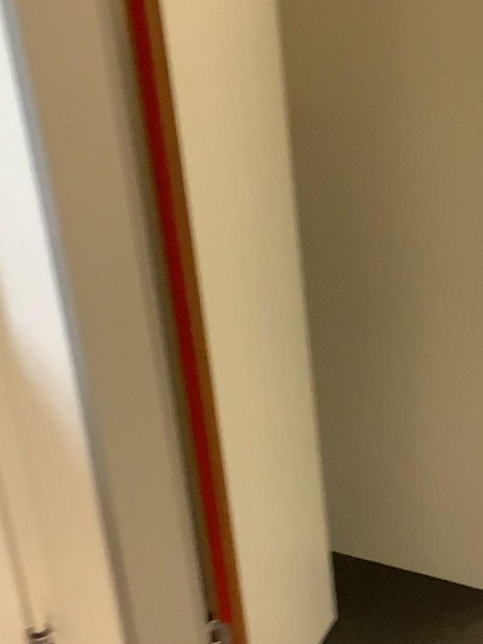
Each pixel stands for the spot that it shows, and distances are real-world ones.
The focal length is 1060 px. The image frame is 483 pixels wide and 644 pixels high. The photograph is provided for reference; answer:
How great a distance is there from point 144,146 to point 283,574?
35.6 inches

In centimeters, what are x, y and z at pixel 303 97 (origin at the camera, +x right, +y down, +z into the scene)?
(12, -44, 210)

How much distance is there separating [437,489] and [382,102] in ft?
2.71

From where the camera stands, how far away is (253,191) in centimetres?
178

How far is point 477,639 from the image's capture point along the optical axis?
2.14 m

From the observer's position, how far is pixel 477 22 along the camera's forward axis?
1.86 metres

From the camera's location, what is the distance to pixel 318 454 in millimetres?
2355

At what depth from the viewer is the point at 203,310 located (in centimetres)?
165

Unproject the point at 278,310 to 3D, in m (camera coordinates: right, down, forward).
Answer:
(0.07, -0.02, 1.94)

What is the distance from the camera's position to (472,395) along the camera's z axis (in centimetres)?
214

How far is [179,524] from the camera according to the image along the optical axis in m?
1.72

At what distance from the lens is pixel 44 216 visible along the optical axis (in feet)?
4.55

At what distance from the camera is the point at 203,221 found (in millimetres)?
1638

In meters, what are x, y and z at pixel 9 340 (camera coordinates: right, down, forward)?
(-0.33, 0.03, 1.51)
